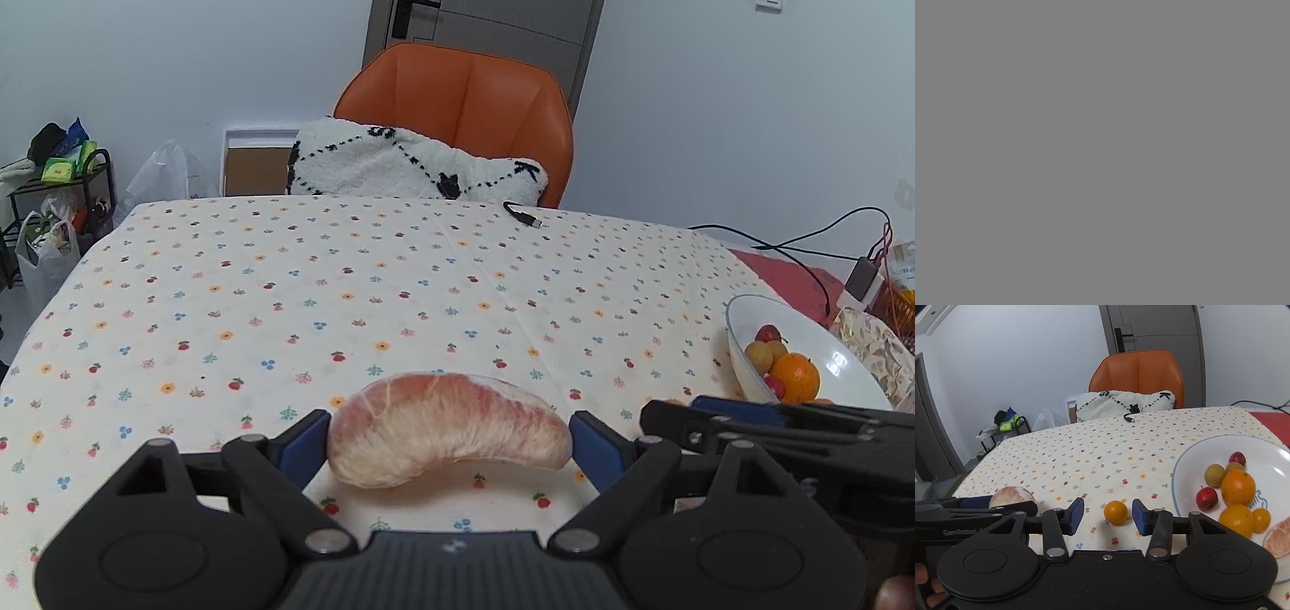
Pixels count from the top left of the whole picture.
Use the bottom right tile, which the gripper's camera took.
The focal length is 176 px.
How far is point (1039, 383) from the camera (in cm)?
154.7
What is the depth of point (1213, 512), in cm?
15.7
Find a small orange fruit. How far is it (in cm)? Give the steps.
Position in the image: (1116, 512)
Opposite edges: (1107, 503), (1125, 521)
Span in the image = √((1125 − 1107)² + (521 − 503)²) = 25 px
Real span ≈ 2.7 cm
Distance = focal length × real span ÷ span in the image = 176 × 2.7 ÷ 25 = 19.0 cm
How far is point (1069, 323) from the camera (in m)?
1.204
